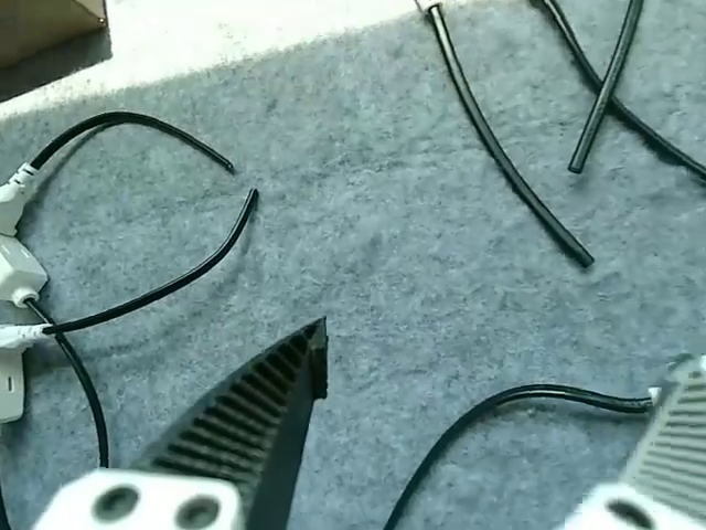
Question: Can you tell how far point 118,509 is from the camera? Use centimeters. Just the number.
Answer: 7.2

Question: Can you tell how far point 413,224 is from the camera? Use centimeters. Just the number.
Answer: 21.8

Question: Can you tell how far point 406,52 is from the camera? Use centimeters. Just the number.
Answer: 22.6

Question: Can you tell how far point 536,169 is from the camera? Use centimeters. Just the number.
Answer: 20.7

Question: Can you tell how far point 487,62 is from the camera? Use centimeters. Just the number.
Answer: 21.6

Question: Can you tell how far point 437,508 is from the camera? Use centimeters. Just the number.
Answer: 20.5

